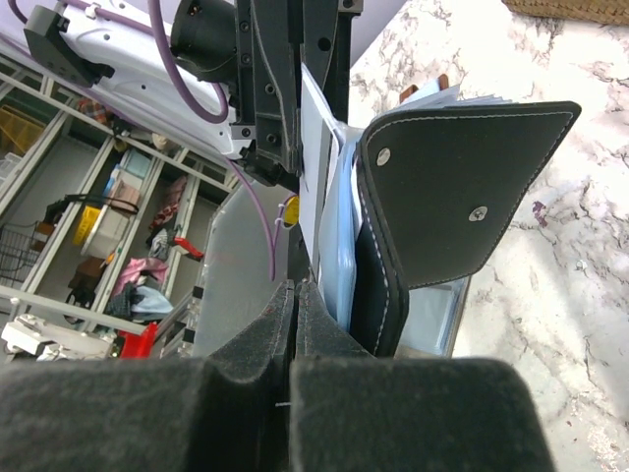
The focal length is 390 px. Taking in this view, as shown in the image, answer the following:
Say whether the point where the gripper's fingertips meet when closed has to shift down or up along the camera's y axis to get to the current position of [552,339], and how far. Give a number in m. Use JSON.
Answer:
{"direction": "down", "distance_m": 0.048}

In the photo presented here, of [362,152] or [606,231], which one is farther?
[606,231]

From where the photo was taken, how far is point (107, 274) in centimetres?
215.1

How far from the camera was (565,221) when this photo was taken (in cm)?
27.9

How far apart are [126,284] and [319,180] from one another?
2.266 m

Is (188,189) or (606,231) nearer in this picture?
(606,231)

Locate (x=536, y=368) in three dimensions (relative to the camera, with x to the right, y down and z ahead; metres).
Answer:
(0.147, 0.087, 0.257)

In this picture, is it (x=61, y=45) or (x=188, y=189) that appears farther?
(x=188, y=189)

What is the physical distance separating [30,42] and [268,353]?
1.525ft

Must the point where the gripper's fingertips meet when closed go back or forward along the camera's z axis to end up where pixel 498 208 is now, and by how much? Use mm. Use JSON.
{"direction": "forward", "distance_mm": 37}

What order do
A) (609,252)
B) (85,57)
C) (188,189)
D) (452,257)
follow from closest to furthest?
1. (452,257)
2. (609,252)
3. (85,57)
4. (188,189)

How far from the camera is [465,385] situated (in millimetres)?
32

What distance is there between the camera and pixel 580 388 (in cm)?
23.2

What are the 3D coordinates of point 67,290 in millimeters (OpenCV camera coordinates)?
(-1426, 294, 2171)

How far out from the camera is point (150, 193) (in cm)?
260.2

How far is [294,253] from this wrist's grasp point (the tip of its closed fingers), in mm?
472

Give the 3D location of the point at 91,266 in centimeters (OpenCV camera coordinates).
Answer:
(-135.2, 16.8, 228.8)

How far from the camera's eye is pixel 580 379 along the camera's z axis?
23.4 centimetres

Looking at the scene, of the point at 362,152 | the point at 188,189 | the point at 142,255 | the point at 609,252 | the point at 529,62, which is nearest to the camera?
the point at 362,152

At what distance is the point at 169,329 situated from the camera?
3.426 feet

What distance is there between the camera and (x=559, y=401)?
9.37 inches

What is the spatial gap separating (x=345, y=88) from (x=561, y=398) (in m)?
0.239

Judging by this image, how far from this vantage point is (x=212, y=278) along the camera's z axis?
94.0 cm

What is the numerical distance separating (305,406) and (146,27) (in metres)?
0.431

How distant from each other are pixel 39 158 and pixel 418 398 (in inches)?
114.05

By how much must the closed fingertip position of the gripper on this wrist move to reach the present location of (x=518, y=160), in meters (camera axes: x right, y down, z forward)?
(0.092, -0.053, 0.015)

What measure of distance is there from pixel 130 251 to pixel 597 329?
2527mm
